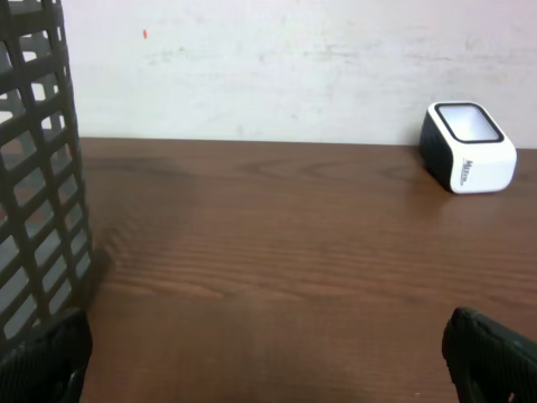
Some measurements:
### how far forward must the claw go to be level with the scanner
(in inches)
14.1 inches

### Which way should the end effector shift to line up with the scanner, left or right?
right

